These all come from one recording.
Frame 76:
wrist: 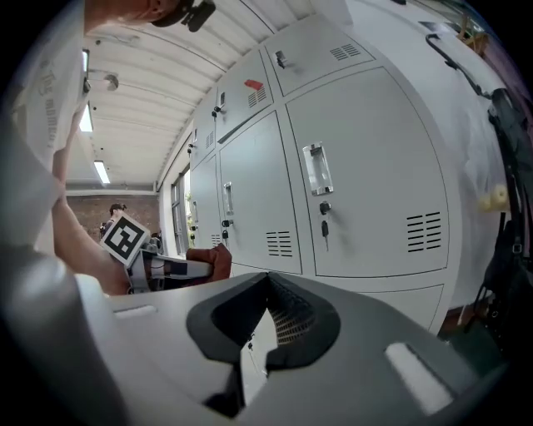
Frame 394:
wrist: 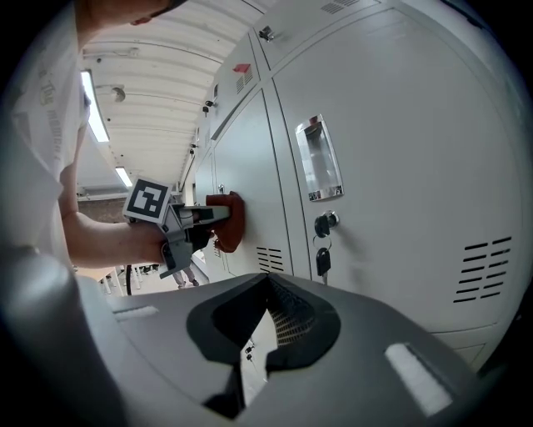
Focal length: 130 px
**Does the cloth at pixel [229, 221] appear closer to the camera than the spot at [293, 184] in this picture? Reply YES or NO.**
NO

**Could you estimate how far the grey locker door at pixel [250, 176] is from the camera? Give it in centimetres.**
24.2cm

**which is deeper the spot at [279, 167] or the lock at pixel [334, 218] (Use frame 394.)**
the spot at [279, 167]

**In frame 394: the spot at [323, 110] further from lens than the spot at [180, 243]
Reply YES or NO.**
NO

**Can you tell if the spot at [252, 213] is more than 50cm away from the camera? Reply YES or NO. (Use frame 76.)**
NO

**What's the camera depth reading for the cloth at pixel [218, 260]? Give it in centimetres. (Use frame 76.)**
20.3cm

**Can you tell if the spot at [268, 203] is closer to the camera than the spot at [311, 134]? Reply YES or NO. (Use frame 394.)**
NO

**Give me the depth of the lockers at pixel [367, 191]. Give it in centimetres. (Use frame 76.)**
18.1cm

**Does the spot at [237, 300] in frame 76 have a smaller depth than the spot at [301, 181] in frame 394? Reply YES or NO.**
YES

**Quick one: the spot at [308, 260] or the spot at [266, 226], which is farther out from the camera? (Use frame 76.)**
the spot at [266, 226]

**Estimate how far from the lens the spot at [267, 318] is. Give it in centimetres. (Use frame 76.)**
31.9cm

